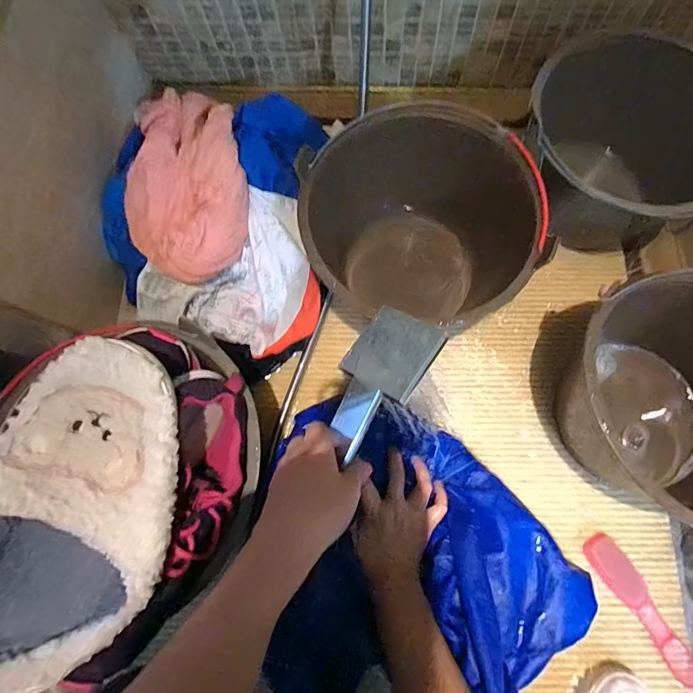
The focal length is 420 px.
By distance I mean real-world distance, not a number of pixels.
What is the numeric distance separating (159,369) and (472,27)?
680 millimetres

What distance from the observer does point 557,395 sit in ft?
1.862

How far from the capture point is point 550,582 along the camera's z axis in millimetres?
469

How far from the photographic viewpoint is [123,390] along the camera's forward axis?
1.167 ft

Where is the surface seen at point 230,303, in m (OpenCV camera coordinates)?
(-0.148, -0.058, 0.555)

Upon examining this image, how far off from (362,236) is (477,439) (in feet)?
1.085

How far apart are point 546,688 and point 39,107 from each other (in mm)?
930

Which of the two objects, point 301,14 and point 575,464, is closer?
point 575,464

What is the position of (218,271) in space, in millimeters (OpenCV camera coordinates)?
(-162, -98, 545)

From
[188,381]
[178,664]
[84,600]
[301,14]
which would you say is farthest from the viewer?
[301,14]

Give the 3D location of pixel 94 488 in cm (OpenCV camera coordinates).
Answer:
(-19.4, 11.0, 34.1)

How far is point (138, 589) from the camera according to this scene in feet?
1.068

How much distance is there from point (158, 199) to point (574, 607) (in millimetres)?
696

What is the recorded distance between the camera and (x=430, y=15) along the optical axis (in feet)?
2.014

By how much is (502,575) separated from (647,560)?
21.6cm

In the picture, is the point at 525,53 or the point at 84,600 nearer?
the point at 84,600

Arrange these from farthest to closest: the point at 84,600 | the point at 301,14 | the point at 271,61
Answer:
the point at 271,61 → the point at 301,14 → the point at 84,600

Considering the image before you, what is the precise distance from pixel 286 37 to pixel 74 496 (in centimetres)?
70.0

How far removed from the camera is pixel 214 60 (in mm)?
716

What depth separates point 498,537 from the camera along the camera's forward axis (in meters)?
0.479

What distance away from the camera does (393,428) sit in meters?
0.522

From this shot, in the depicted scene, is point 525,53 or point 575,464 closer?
point 575,464

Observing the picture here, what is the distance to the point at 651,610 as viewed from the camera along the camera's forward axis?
49.9 cm
